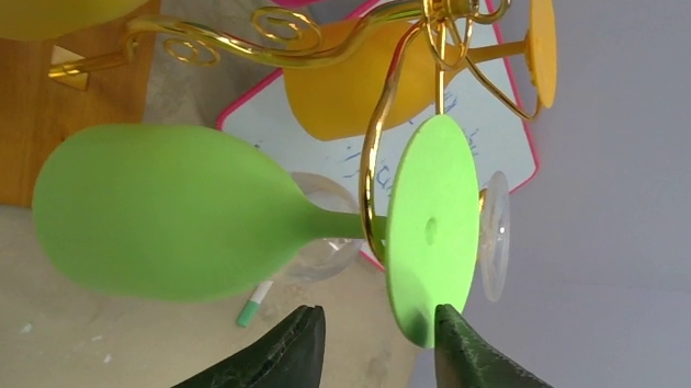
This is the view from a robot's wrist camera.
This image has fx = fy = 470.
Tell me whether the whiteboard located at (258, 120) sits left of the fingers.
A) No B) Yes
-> B
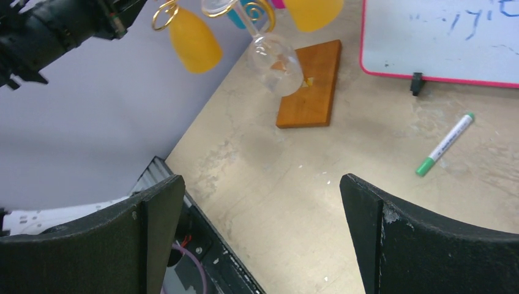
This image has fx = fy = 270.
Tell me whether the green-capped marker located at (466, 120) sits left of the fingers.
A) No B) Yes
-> A
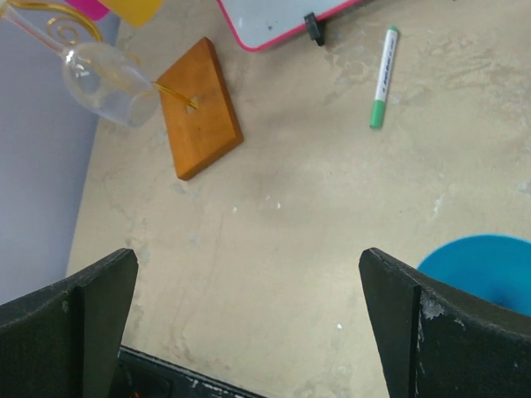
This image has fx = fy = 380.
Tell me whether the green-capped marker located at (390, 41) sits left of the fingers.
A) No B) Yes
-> A
